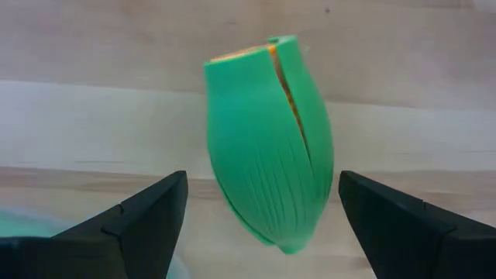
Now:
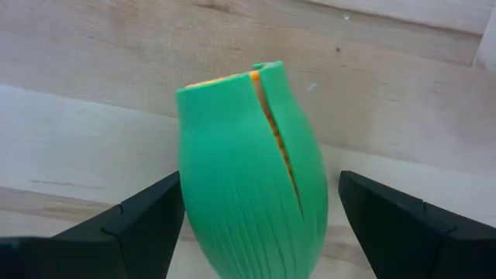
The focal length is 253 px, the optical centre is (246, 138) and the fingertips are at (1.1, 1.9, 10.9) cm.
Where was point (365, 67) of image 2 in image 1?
[355, 24]
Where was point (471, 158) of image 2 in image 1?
[467, 98]
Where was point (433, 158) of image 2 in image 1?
[429, 102]
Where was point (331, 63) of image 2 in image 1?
[322, 24]
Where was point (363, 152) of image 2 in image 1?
[361, 103]
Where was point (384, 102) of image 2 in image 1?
[377, 55]
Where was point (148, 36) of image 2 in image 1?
[154, 20]
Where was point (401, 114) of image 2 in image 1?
[394, 64]
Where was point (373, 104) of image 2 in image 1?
[367, 58]
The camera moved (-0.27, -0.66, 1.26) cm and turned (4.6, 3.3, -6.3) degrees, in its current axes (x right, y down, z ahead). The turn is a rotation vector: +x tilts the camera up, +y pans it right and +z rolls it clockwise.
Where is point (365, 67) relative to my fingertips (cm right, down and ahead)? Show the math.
In image 1: (355, 24)
Lens distortion: small
Corrected for the turn = (355, 24) rotated by (-4.6, -3.3, 6.3) degrees = (345, 61)
Parallax in x = 345 - 365 = -20 px
Pixels from centre = 345 - 246 = 99 px
Depth = (focal length * move right - pixels from centre * move ahead) / parallax = (253 * (-0.27) - 99 * 1.26) / (-20) = (-68.31 - 124.74) / (-20) = -193.05 / (-20) = 9.7 cm
Right of the camera = (x - centre x) * depth / focal length = (365 - 246) * 9.7 / 253 = 4.6 cm
Down from the camera = (y - centre y) * depth / focal length = (67 - 138) * 9.7 / 253 = -2.7 cm
From the fingertips = (right, down, depth) - fingertips = (4.6, -2.7, 9.7) - (1.1, 1.9, 10.9) = (3.5, -4.6, -1.2) cm
Would the fingertips close on that exact spot? no
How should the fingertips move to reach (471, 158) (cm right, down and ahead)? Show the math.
In image 1: (467, 98)
Lens distortion: small
Corrected for the turn = (467, 98) rotated by (-4.6, -3.3, 6.3) degrees = (443, 142)
Parallax in x = 443 - 471 = -28 px
Pixels from centre = 443 - 246 = 197 px
Depth = (focal length * move right - pixels from centre * move ahead) / parallax = (253 * (-0.27) - 197 * 1.26) / (-28) = (-68.31 - 248.22) / (-28) = -316.53 / (-28) = 11.3 cm
Right of the camera ~ 10.2 cm
Down from the camera ~ 0.9 cm
From the fingertips = (right, down, depth) - fingertips = (10.2, 0.9, 11.3) - (1.1, 1.9, 10.9) = (9.1, -1.0, 0.4) cm
Would the fingertips close on that exact spot? no
